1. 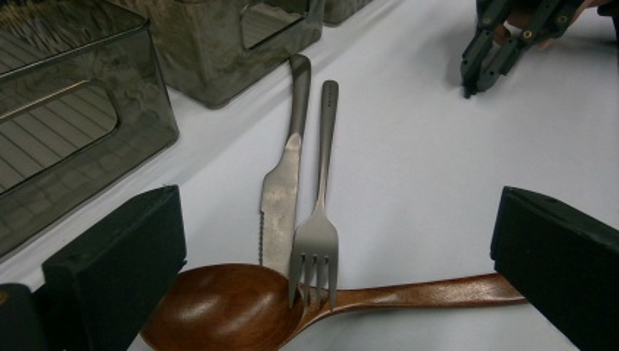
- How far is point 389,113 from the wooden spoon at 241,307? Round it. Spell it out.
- eighteen centimetres
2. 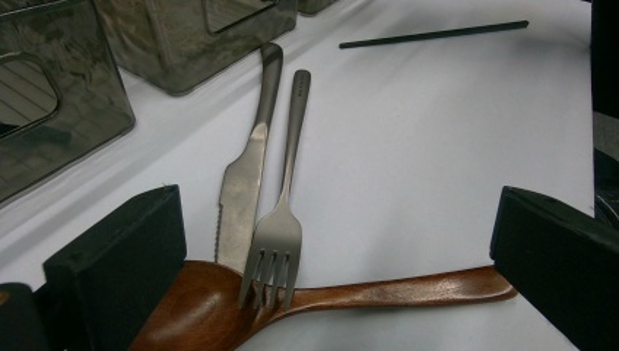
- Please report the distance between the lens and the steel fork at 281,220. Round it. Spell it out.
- sixteen centimetres
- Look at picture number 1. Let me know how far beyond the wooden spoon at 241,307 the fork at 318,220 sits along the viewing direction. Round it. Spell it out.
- four centimetres
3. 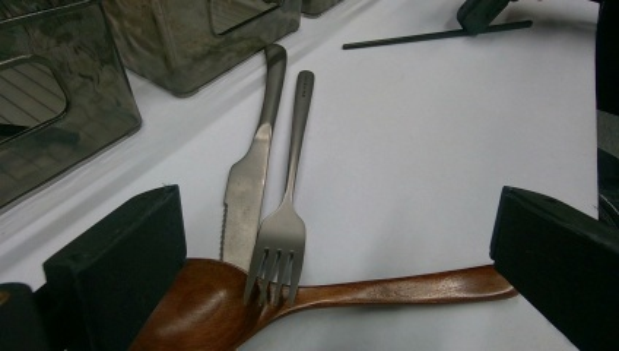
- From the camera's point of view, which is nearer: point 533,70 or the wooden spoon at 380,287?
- the wooden spoon at 380,287
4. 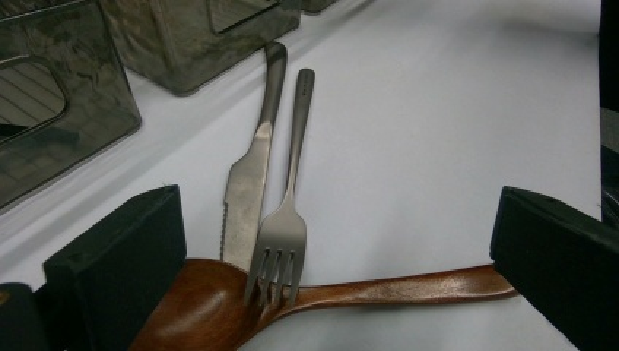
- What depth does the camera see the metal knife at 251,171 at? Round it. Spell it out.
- eighteen centimetres
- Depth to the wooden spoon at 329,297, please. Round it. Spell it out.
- thirteen centimetres
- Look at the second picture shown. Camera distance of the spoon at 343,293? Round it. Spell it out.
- thirteen centimetres
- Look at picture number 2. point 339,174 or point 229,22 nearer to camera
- point 339,174
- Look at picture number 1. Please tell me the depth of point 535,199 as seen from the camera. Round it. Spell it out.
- eight centimetres
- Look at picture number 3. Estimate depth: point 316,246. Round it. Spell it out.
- sixteen centimetres
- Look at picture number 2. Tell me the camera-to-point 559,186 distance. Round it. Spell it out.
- twenty centimetres
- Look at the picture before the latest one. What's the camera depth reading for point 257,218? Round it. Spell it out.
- sixteen centimetres
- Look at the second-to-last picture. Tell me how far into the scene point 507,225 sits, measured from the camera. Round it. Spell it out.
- eight centimetres
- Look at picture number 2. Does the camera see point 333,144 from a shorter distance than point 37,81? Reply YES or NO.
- NO
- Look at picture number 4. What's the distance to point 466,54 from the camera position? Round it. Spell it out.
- thirty centimetres
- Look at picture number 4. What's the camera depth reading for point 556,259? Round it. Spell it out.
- six centimetres
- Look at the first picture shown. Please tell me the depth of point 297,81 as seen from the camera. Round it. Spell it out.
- twenty-six centimetres
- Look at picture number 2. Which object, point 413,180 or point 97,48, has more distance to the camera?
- point 413,180
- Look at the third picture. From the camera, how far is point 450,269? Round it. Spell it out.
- fifteen centimetres
